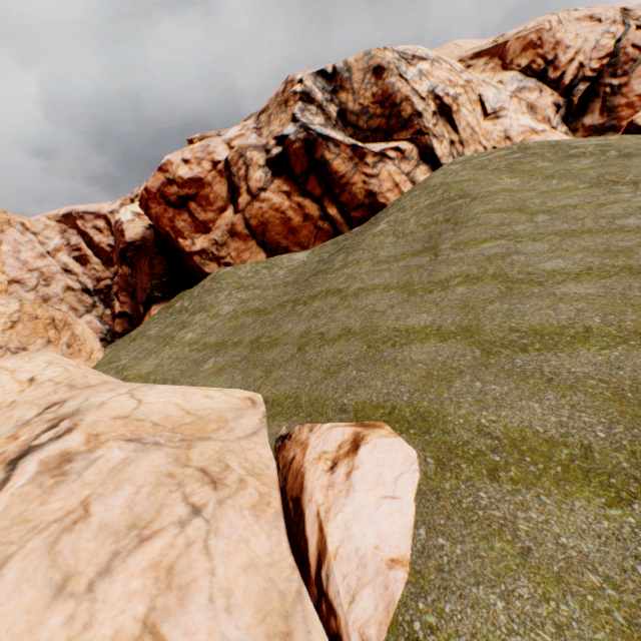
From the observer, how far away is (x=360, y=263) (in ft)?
53.0

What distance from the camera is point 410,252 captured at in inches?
577

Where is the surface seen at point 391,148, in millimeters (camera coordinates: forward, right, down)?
(24875, 5480, -13331)

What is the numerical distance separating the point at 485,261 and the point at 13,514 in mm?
13048

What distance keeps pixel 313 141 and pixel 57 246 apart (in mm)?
46575

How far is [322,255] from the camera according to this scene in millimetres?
23078

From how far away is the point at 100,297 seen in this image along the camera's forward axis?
155 feet

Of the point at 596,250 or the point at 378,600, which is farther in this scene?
the point at 596,250

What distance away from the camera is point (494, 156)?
23422 mm

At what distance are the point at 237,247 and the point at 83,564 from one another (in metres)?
24.5

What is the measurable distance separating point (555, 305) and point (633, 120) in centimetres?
3494

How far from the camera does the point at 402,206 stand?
20.8 m

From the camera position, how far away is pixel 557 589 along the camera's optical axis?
3.31 metres

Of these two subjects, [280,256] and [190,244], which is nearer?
[280,256]

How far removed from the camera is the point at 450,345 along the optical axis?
25.2 ft

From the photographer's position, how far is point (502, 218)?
44.7 feet

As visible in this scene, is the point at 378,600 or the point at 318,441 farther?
the point at 318,441

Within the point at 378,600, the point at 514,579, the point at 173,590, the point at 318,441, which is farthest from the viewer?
the point at 318,441

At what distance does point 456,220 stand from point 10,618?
58.0ft

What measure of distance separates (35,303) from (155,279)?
1138cm

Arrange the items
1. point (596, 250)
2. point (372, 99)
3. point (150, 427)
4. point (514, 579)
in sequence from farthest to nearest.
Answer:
point (372, 99), point (596, 250), point (150, 427), point (514, 579)

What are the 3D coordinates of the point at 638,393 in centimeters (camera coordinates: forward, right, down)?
(488, 484, 111)

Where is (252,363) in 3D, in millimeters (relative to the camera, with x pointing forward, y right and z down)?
(12156, -2564, 1615)
